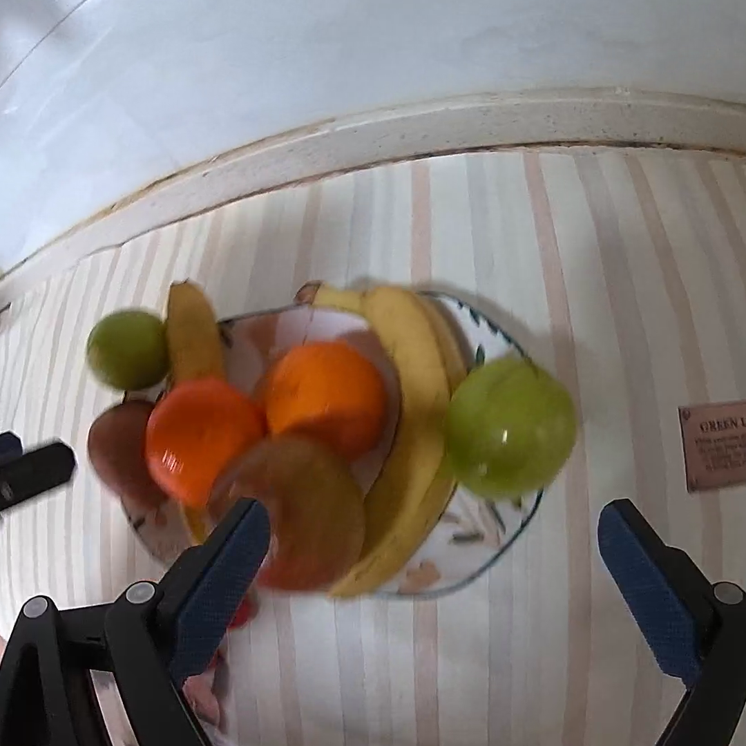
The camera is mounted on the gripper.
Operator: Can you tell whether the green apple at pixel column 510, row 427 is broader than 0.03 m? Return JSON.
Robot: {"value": true}
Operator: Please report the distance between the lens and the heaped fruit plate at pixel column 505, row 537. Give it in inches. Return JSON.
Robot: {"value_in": 7.4}
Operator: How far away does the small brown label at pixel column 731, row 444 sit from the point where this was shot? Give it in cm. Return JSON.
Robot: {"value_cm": 20.2}
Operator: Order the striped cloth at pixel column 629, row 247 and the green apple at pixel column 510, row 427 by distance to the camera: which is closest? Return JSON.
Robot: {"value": "green apple"}
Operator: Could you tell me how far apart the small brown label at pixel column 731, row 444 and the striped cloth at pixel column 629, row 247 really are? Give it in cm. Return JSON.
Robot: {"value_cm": 13.9}
